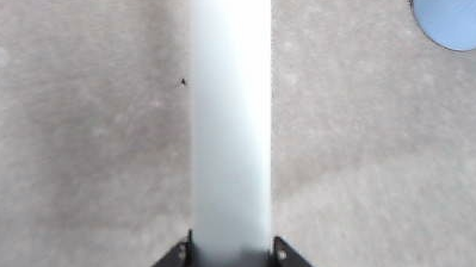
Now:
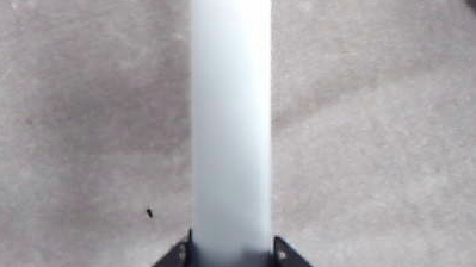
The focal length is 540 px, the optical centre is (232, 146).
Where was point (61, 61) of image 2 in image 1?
[29, 125]
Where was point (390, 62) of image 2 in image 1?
[375, 142]
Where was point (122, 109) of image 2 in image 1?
[91, 180]
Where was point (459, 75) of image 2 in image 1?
[445, 159]
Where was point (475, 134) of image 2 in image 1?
[459, 221]
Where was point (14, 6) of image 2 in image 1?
out of view
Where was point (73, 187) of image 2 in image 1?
out of view
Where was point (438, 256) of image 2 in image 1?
out of view
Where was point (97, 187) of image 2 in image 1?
out of view
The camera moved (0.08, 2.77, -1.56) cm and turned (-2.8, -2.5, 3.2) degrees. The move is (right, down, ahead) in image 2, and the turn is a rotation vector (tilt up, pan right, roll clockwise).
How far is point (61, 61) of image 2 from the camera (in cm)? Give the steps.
Same point in image 1: (29, 125)
Lens distortion: small
Without the rotation = (29, 125) rotated by (2.8, 2.5, -3.2) degrees = (53, 110)
Shift in y = 110 - 61 = 49 px
Pixels from centre = 110 - 146 = -36 px
Depth = (focal length * move down - pixels from centre * move ahead) / shift = (540 * 2.77 - (-36) * (-1.56)) / 49 = (1495.8 - 56.16) / 49 = 1439.64 / 49 = 29.4 cm
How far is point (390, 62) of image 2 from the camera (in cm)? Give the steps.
Same point in image 1: (375, 142)
Lens distortion: small
Without the rotation = (375, 142) rotated by (2.8, 2.5, -3.2) degrees = (400, 107)
Shift in y = 107 - 62 = 45 px
Pixels from centre = 107 - 146 = -39 px
Depth = (focal length * move down - pixels from centre * move ahead) / shift = (540 * 2.77 - (-39) * (-1.56)) / 45 = (1495.8 - 60.84) / 45 = 1434.96 / 45 = 31.9 cm
